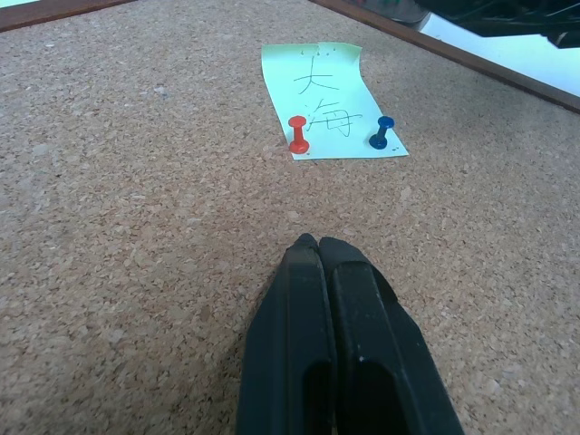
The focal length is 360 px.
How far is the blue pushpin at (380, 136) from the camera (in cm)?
14.4
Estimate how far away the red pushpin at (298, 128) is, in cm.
14.2
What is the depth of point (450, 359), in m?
0.094
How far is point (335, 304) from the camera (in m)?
0.071
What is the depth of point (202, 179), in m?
0.120
